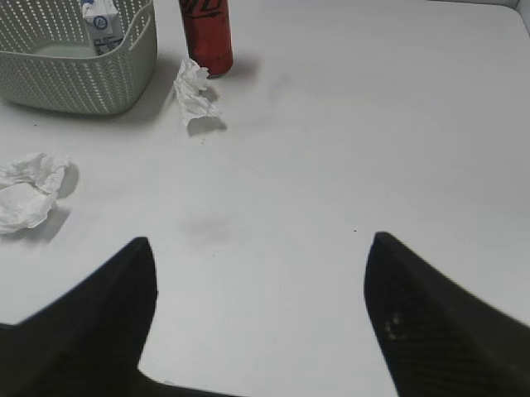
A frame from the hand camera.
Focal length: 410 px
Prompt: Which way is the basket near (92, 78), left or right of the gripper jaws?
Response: Hmm, left.

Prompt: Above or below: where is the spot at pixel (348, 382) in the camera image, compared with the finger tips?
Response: The spot at pixel (348, 382) appears below the finger tips in the camera image.

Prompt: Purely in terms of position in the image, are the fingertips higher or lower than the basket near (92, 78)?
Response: The fingertips are lower in the image.

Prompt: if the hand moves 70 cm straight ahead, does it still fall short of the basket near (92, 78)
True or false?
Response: false

